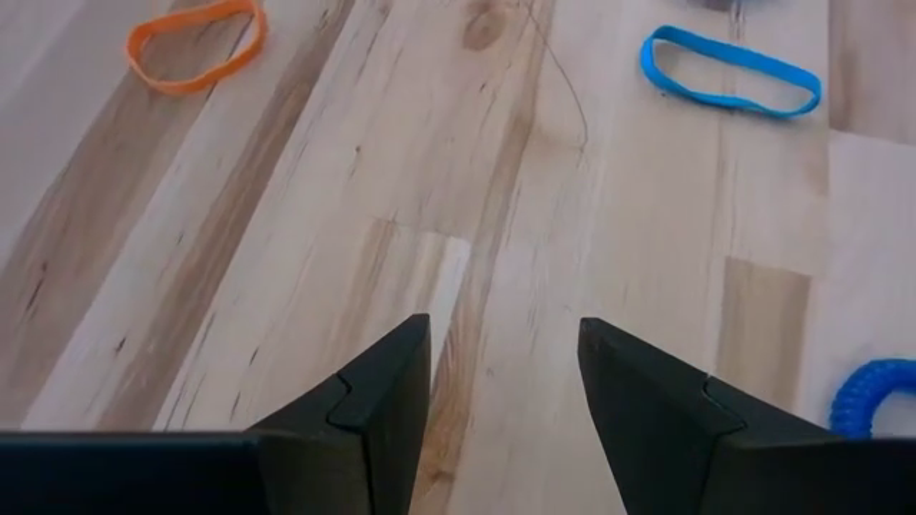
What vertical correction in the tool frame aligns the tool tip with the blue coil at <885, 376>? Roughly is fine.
Down 3 centimetres.
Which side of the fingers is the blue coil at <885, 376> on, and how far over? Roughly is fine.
Right 13 centimetres.
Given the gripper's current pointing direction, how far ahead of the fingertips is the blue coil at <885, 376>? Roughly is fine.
About 3 centimetres.
